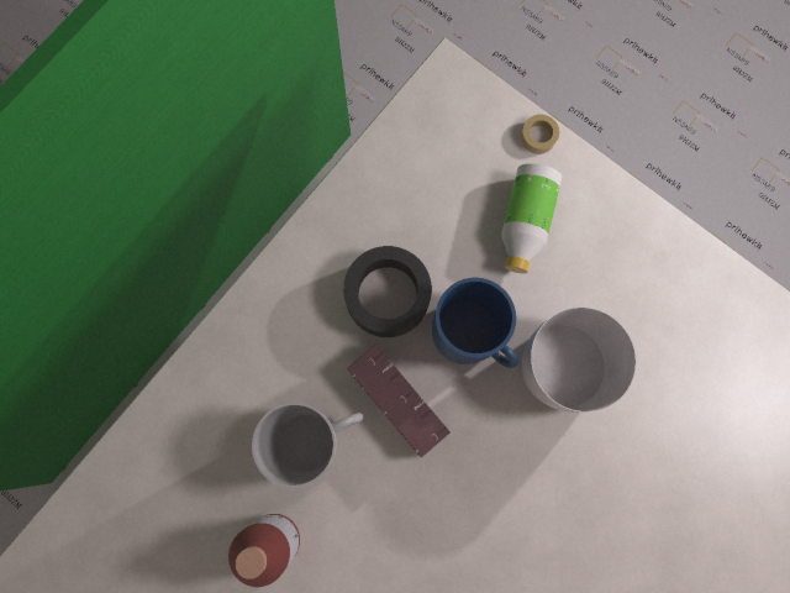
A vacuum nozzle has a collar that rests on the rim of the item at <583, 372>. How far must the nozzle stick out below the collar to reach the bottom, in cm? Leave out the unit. 10.0
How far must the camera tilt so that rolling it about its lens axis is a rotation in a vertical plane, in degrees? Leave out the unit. 80
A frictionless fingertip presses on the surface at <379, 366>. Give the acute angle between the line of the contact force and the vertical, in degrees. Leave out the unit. 0
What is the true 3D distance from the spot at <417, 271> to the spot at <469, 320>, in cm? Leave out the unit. 9.9
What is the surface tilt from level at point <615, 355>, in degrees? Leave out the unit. 85
